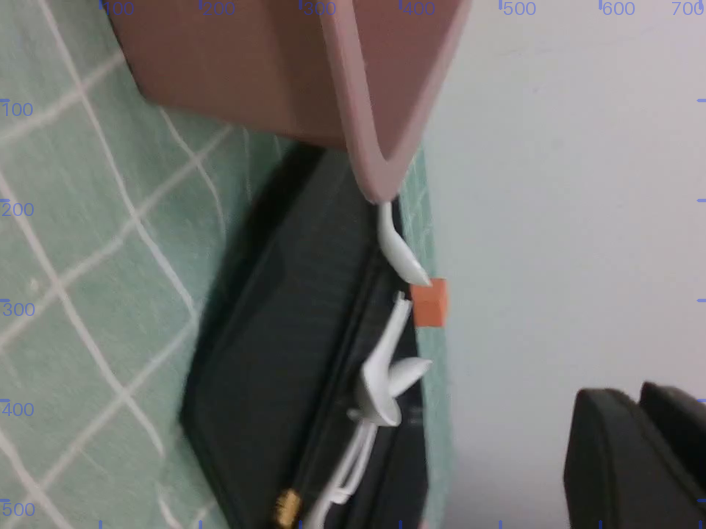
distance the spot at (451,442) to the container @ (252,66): 32.9 inches
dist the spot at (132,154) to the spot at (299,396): 7.6 inches
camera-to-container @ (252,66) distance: 7.7 inches
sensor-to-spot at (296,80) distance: 7.5 inches
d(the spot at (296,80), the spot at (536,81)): 18.4 inches
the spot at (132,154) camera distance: 8.9 inches
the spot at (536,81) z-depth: 23.8 inches
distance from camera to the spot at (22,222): 7.2 inches
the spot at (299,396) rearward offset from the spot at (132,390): 5.7 inches
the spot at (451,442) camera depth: 37.5 inches
